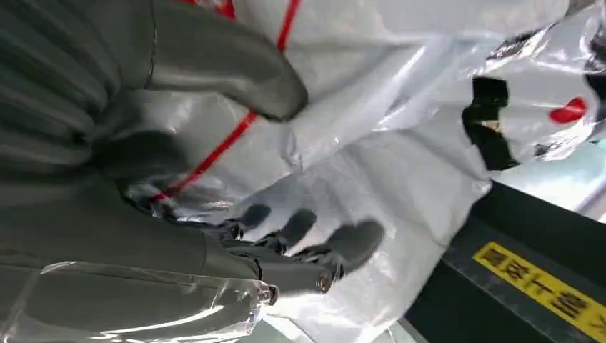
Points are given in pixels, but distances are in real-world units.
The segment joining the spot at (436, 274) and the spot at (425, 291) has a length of 0.015 m.
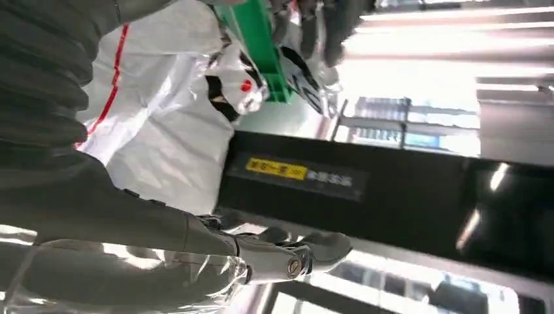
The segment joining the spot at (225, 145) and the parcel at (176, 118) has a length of 0.084 m.
